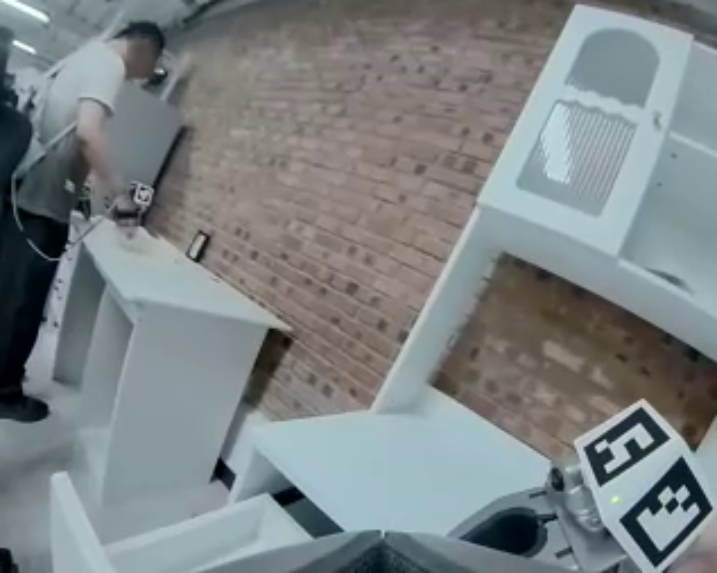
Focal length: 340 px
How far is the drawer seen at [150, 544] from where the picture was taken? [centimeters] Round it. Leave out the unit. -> 29
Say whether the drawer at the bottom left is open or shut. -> The drawer is open.
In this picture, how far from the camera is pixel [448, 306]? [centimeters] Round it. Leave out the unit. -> 79
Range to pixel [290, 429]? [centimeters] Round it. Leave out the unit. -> 48
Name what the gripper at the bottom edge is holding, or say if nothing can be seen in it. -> Nothing visible
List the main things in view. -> A person, white cabinets, a drawer, a brick wall, black-and-white square markers
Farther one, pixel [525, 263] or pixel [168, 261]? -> pixel [168, 261]
